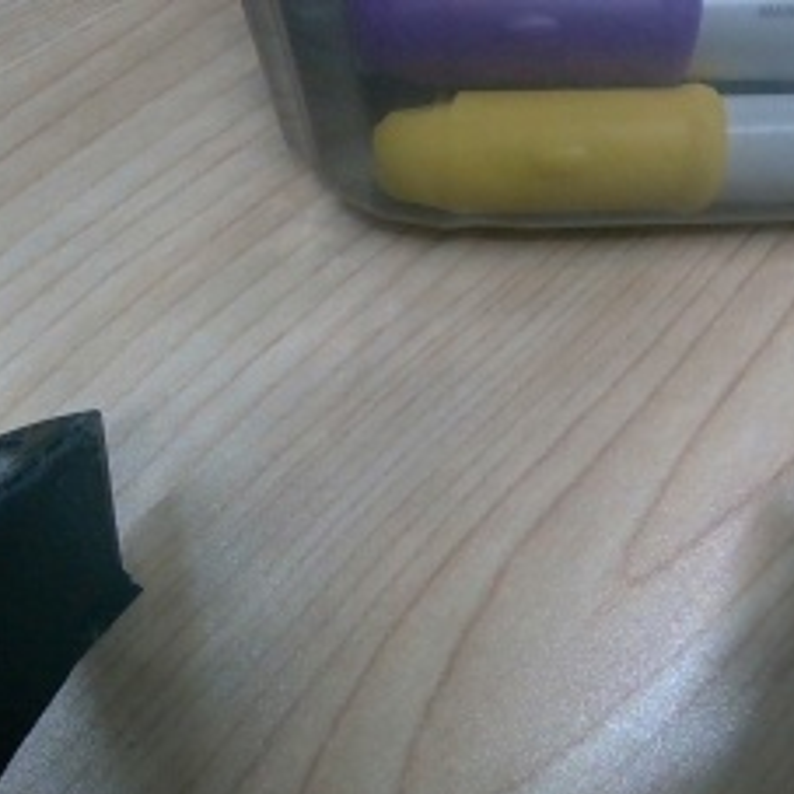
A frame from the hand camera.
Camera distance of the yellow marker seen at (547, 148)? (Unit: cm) 10
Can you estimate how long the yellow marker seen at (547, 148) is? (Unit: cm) 5
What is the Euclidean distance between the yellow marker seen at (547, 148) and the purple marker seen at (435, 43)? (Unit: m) 0.02
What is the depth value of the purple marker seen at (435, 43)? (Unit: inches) 4
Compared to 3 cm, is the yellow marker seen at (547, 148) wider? nope
